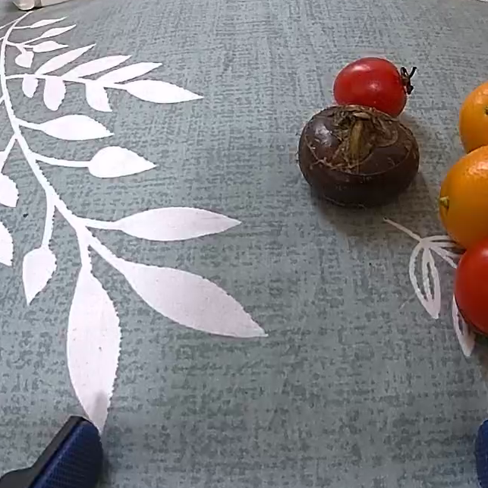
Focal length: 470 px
Width-wise, the dark purple-brown fruit at (358, 155) comes in at 4.0 cm.
The dark purple-brown fruit at (358, 155) lies at roughly 14.1 cm from the camera.
